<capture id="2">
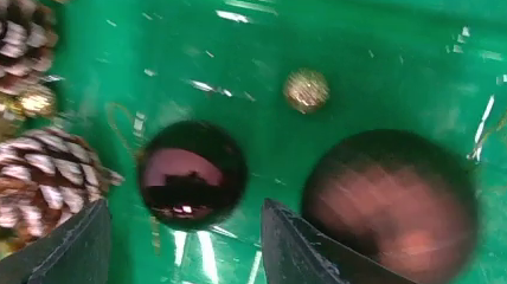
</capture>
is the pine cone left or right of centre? Left
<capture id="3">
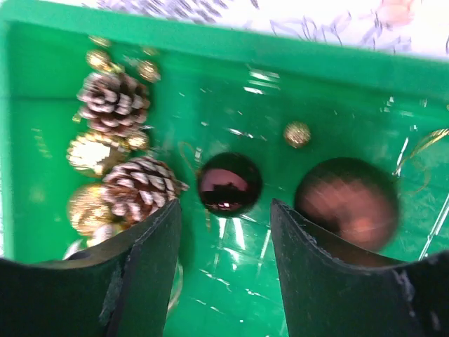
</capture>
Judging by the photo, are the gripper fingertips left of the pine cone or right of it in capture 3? Right
